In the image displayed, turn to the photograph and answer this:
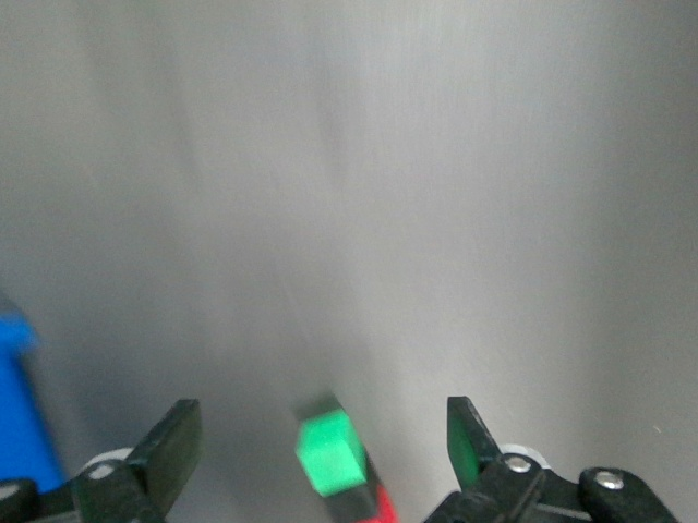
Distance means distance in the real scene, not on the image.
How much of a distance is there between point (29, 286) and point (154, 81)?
0.169 m

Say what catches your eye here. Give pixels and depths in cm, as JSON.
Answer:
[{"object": "green cube", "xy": [329, 457], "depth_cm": 27.8}]

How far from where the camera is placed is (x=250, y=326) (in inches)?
11.85

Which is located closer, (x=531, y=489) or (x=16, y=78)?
(x=531, y=489)

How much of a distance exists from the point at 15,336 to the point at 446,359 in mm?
299

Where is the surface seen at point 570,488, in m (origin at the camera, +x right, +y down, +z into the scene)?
(0.053, 0.054, 0.102)

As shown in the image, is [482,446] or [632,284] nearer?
[482,446]

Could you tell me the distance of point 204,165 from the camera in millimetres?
275

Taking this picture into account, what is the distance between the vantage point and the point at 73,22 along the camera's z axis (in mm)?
255

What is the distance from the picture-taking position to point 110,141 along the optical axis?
0.271 m

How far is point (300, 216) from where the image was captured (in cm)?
28.2

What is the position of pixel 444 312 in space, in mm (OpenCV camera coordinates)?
(65, 32, 298)

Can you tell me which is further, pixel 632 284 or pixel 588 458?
pixel 588 458

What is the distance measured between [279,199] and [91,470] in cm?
20.0

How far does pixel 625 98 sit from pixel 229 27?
25.0cm

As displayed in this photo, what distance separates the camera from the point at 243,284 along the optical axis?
293mm

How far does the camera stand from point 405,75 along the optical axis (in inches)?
10.34

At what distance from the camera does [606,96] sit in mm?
263
